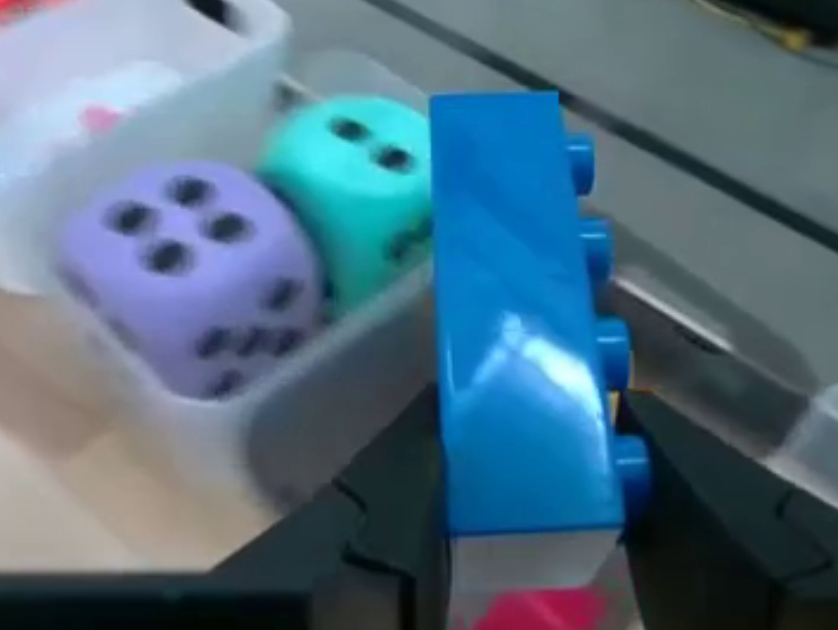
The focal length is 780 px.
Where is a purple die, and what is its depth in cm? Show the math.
Location: (188, 259)
Endpoints: (116, 338), (279, 202)
Span in the image = √((279 − 116)² + (338 − 202)²) = 212 px
Real span ≈ 8.1 cm
Depth = focal length × real span ÷ span in the image = 780 × 8.1 ÷ 212 = 29.8 cm
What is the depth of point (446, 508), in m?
0.082
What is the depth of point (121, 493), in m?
0.314
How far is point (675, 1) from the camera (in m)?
2.606
